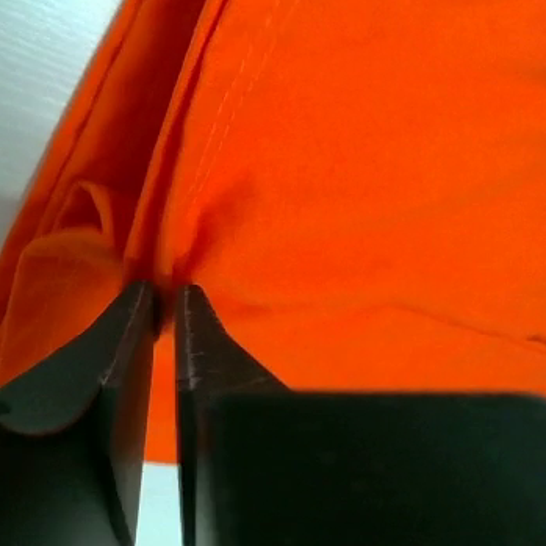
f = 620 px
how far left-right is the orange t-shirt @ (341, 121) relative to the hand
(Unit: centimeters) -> Maybe 5.2 centimeters to the right.
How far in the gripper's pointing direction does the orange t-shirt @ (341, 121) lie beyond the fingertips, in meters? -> 0.061 meters.
